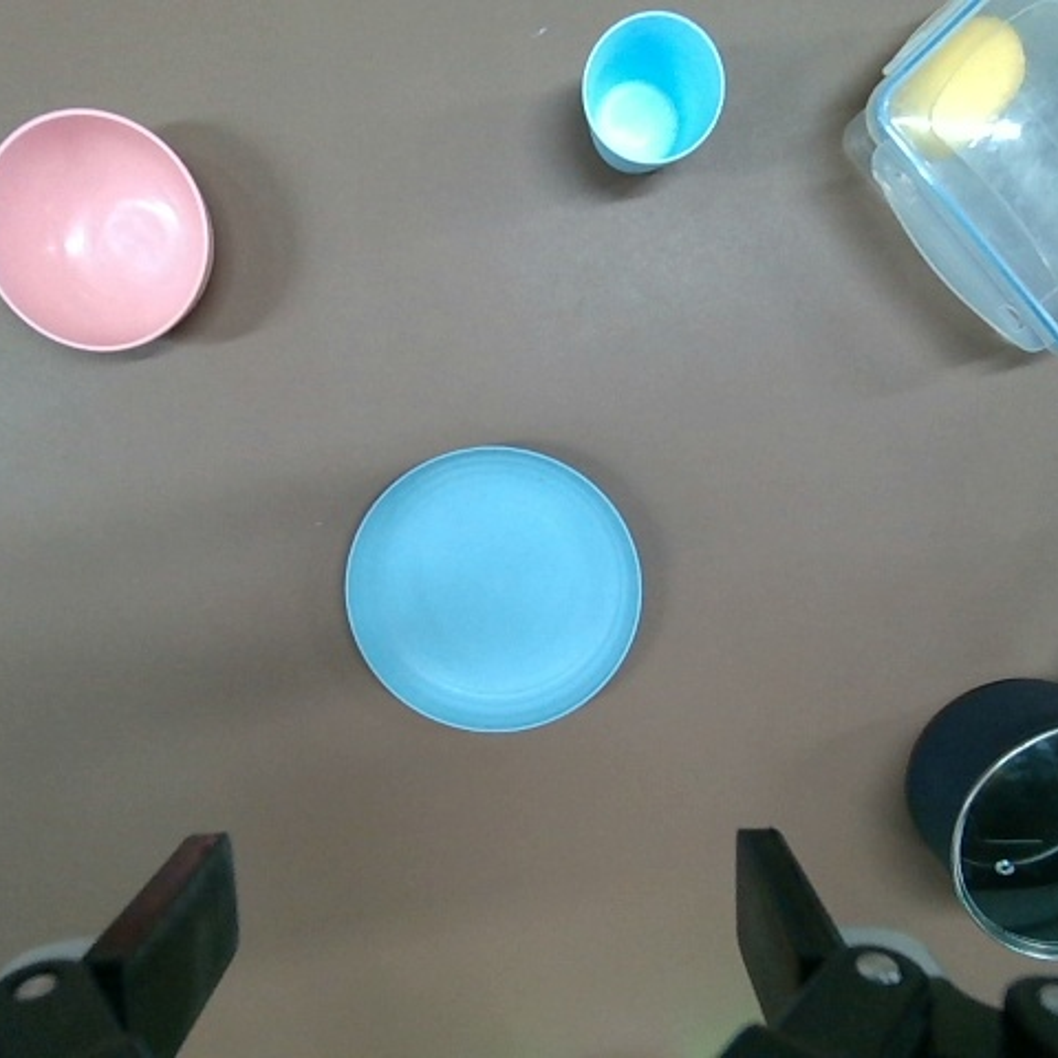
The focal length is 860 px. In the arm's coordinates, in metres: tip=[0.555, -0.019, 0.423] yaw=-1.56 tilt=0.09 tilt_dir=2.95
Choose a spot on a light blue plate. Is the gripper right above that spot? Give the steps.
Light blue plate: at (494, 587)
Where the gripper would land: (534, 493)
Error right in the image ≈ -0.028 m
Error up in the image ≈ -0.065 m
Image right, in the arm's axes = (cos(yaw), sin(yaw)) = (cos(-1.56), sin(-1.56)) = (0.011, -1.000)
Image up, in the arm's axes = (-sin(yaw), cos(yaw)) = (1.000, 0.011)
Move = error right · image right + error up · image up = -0.028 · (0.011, -1.000) + (-0.065) · (1.000, 0.011) = (-0.065, 0.027) m
Target = tip + move = (0.555, -0.019) + (-0.065, 0.027) = (0.490, 0.008) m
Distance to move = √((-0.065)² + 0.027²) = 0.070 m
Lined up (within 0.02 m)? 0.070 ≥ 0.02, so no
